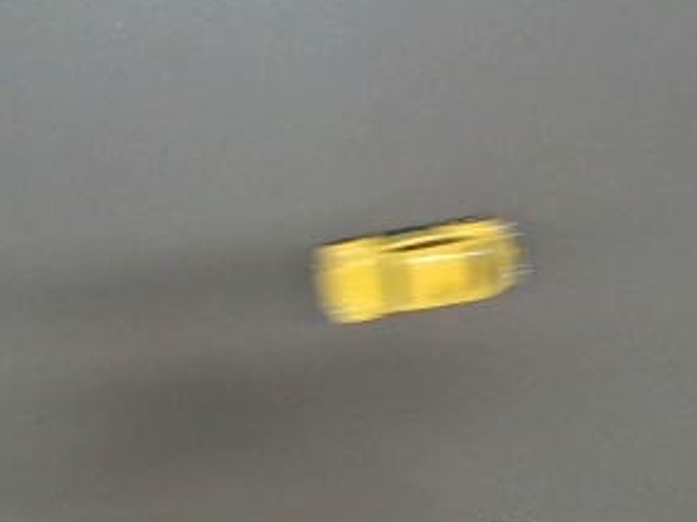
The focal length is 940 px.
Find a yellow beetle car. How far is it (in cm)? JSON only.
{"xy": [467, 261], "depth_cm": 52.6}
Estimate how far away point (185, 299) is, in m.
0.557
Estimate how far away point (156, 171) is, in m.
0.545
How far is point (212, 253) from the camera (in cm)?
55.3
